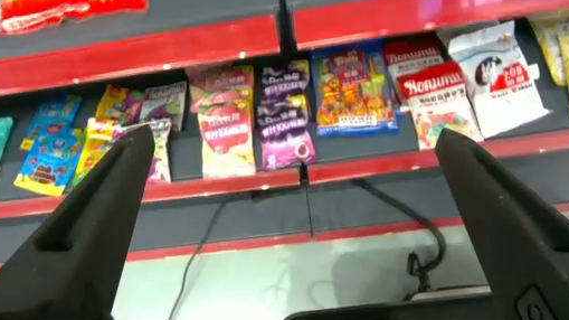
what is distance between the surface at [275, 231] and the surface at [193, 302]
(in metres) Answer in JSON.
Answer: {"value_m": 0.339}
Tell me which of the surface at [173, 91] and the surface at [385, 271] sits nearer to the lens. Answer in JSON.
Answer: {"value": "surface at [173, 91]"}
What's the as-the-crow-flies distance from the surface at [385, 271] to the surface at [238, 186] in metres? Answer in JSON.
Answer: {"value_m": 0.599}
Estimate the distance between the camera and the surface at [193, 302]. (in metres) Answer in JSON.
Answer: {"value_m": 1.118}
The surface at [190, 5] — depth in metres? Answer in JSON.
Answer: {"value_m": 0.392}
